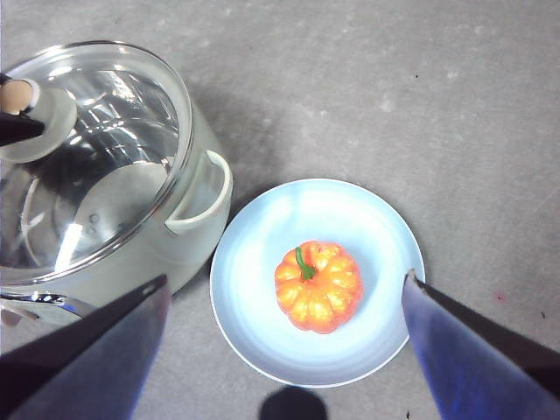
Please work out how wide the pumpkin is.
Around 75 mm.

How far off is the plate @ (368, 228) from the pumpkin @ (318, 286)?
Around 101 mm.

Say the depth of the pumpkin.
Around 329 mm.

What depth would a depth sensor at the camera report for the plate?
Around 399 mm.

